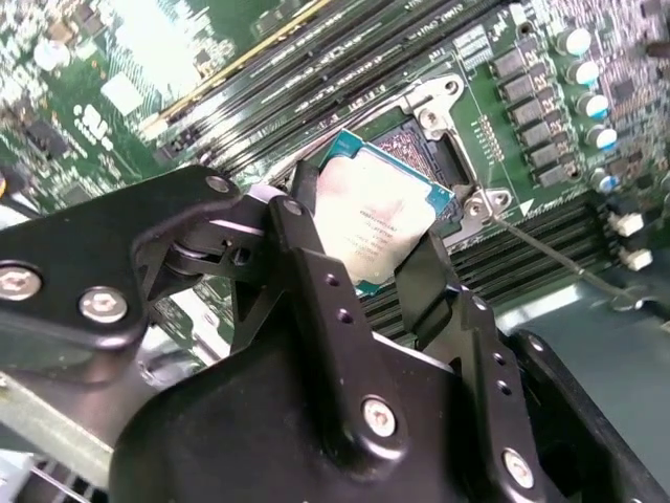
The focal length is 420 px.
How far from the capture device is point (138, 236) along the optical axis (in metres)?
0.076

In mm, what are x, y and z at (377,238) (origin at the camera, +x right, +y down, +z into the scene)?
(16, -4, 148)

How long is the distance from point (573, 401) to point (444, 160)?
0.111 metres

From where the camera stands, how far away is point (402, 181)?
5.48 inches

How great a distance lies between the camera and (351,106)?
16.8cm

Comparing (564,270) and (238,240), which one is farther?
(564,270)

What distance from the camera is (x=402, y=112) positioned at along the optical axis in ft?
0.552

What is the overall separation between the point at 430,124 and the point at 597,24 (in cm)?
6.9

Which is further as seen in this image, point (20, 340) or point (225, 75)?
point (225, 75)

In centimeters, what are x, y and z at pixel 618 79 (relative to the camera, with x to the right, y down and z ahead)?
(11.1, -6.7, 16.0)

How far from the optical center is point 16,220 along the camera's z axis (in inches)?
8.34

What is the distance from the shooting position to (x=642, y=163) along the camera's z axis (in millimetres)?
177

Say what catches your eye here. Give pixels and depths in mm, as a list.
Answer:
- open socket [427, 149]: 173 mm
- cpu [373, 213]: 143 mm
- thin lever [544, 249]: 198 mm

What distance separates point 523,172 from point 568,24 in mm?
57

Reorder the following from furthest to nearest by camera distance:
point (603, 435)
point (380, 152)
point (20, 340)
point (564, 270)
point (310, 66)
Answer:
1. point (564, 270)
2. point (310, 66)
3. point (380, 152)
4. point (603, 435)
5. point (20, 340)

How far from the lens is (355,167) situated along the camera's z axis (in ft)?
0.445

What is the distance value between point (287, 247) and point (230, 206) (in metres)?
0.021

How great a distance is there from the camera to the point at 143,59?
162 millimetres
